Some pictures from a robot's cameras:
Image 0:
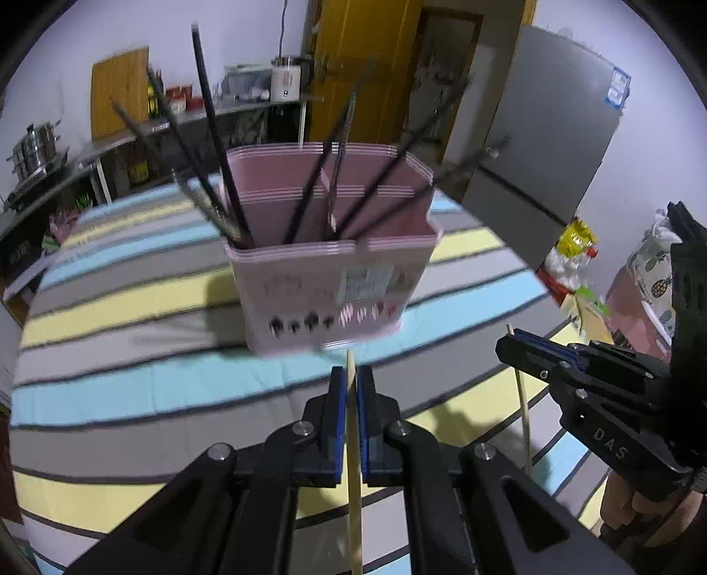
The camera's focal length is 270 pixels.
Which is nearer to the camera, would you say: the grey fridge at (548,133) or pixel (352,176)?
pixel (352,176)
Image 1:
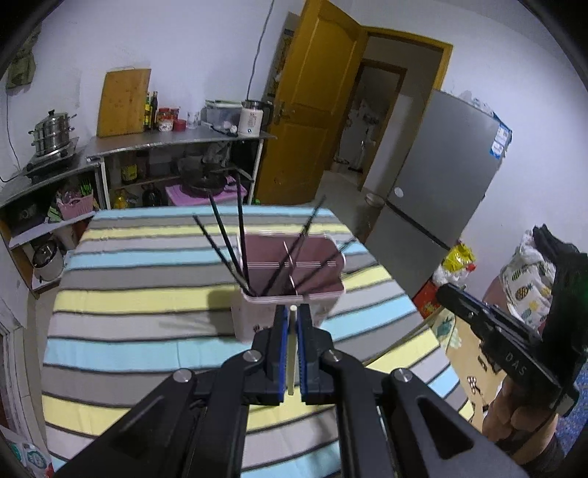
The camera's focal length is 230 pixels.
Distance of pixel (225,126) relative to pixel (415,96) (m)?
Around 2.457 m, point to point.
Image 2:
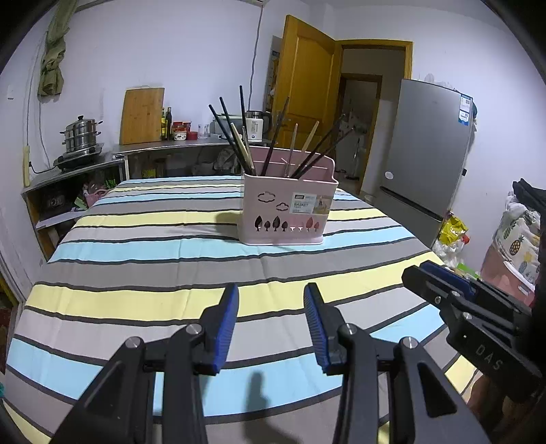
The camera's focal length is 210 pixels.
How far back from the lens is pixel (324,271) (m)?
It's about 0.292 m away.
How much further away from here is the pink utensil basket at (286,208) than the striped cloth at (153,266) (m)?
by 0.061 m
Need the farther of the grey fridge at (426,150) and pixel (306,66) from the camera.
I'd go with pixel (306,66).
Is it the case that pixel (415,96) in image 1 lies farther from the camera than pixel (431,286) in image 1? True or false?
true
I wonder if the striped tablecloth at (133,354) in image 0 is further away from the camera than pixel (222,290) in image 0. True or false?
false
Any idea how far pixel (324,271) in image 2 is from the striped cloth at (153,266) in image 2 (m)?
They're about 0.240 m apart.
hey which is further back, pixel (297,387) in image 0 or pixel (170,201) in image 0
Farther: pixel (170,201) in image 0
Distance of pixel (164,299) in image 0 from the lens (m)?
It's 0.236 m away.
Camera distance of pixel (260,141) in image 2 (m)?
Approximately 1.448 m.
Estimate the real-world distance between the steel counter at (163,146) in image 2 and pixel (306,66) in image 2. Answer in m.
Around 1.413 m, point to point.
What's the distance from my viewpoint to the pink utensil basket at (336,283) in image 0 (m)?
Looks like 0.182 m.
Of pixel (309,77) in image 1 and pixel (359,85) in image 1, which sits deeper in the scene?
It's pixel (359,85) in image 1.
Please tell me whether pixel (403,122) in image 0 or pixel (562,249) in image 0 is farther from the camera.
Probably pixel (403,122) in image 0.
